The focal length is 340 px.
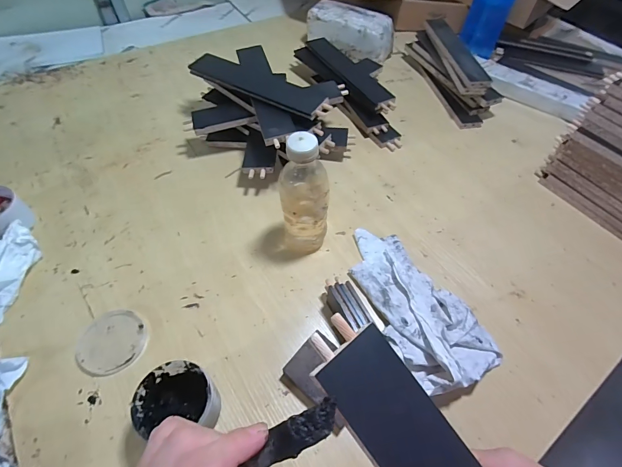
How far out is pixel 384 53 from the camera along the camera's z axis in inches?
34.62

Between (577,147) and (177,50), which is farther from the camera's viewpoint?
(177,50)

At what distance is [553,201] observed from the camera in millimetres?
657

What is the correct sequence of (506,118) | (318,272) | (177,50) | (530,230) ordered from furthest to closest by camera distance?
(177,50) > (506,118) > (530,230) > (318,272)

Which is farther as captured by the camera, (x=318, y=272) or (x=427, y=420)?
(x=318, y=272)

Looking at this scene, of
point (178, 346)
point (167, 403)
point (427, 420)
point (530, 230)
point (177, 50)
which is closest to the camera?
point (427, 420)

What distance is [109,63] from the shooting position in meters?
0.859

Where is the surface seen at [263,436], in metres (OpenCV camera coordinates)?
(-0.026, 0.113, 0.195)

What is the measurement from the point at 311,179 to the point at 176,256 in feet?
0.857

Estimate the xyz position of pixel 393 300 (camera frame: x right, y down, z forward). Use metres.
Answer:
(0.124, 0.099, 0.505)

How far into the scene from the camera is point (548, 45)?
3.305 ft

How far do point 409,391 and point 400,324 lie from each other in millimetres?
254

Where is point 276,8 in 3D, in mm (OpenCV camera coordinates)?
(-110, -735, 1119)

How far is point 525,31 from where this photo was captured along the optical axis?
1011 millimetres

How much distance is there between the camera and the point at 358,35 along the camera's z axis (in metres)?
0.855

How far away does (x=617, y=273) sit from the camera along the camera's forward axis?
1.820 feet

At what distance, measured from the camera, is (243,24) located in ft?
3.450

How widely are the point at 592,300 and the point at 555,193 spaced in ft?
0.753

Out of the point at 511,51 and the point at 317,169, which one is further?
the point at 511,51

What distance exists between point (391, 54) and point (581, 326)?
806 millimetres

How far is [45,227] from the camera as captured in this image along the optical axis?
59.1 cm

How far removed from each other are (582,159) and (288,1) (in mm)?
1023

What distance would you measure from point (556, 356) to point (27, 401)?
702 mm
